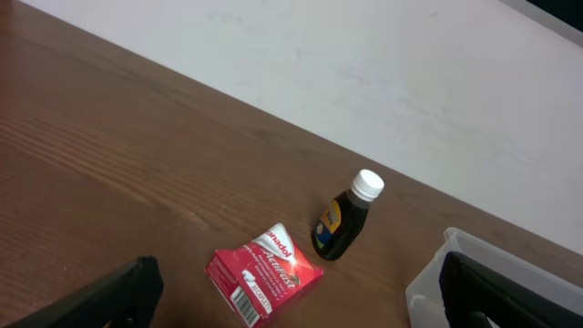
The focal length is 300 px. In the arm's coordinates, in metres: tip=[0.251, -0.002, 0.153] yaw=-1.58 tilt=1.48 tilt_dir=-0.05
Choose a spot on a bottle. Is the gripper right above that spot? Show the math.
Bottle: pixel (341, 222)
Going straight down, the gripper lands: below the picture
Gap right in the picture ≈ 0.108 m
Gap up in the picture ≈ 0.178 m
Picture right, in the arm's axes = (cos(yaw), sin(yaw)) = (cos(-1.58), sin(-1.58)) = (-0.009, -1.000)
Picture up, in the arm's axes = (-sin(yaw), cos(yaw)) = (1.000, -0.009)
Move = gap right · picture right + gap up · picture up = 0.108 · (-0.009, -1.000) + 0.178 · (1.000, -0.009) = (0.177, -0.110) m
Goal = tip + move = (0.251, -0.002) + (0.177, -0.110) = (0.428, -0.112) m
Distance to move = √(0.177² + (-0.110)²) = 0.208 m
Lined up (within 0.02 m)? 0.208 ≥ 0.02, so no
